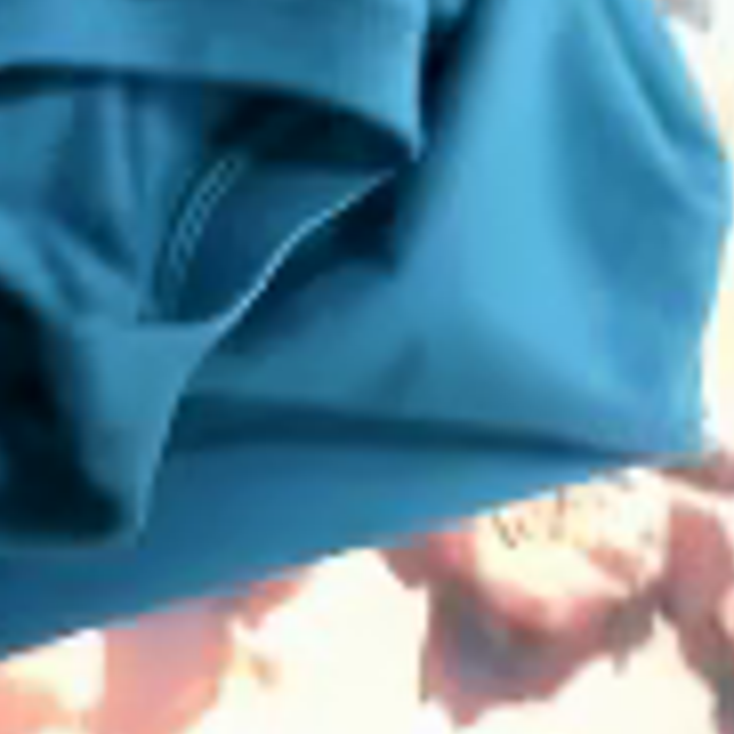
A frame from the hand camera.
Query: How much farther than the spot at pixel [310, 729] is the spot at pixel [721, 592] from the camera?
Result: 72 mm
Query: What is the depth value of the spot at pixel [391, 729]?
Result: 453 mm
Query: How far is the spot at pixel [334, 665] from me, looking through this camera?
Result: 447 mm
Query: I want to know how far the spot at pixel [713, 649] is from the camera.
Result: 510 mm
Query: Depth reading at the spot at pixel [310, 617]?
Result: 446 mm
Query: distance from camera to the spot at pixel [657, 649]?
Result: 500 mm
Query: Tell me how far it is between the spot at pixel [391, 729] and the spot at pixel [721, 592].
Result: 111 mm
